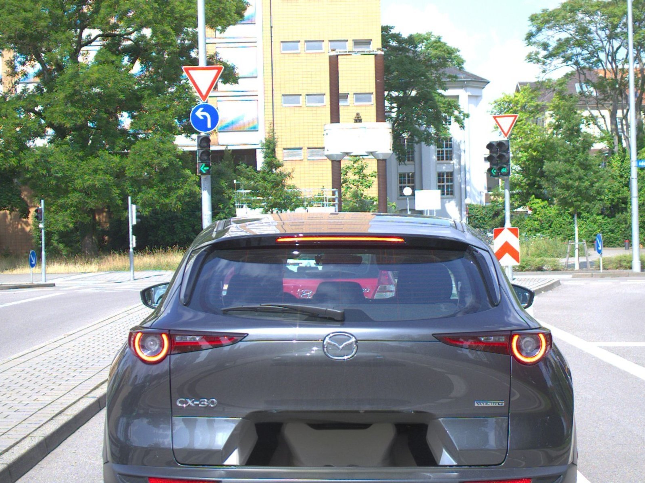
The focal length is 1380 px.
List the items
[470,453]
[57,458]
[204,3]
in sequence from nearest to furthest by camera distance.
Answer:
[470,453] → [57,458] → [204,3]

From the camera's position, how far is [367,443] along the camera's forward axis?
4.91 meters

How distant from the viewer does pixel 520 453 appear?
479 centimetres

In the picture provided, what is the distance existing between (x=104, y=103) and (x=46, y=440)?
5753 cm

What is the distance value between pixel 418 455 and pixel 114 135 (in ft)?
207

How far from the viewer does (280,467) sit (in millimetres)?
4893

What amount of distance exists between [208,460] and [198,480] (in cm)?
8

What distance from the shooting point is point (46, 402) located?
34.8 feet

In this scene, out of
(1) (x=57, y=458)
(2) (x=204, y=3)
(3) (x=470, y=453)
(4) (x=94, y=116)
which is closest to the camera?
(3) (x=470, y=453)

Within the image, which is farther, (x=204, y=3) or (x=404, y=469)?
(x=204, y=3)

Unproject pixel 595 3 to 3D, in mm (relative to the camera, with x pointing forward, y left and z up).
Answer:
(79653, -15776, 13679)

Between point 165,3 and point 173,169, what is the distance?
846 centimetres

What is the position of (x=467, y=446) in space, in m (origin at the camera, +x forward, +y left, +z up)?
(4.69, -0.49, -0.69)

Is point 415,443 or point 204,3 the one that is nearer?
point 415,443

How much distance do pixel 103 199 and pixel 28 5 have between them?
9612 millimetres

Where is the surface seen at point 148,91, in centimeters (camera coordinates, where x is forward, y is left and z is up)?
(6861, 866, 742)

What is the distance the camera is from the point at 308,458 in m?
5.09

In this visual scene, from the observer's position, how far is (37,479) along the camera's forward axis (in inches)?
321

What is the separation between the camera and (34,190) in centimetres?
6543

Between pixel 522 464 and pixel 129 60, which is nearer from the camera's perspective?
pixel 522 464

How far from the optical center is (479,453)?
15.5ft

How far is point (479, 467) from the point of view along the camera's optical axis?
15.5 feet

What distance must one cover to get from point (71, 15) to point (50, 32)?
1.31 m
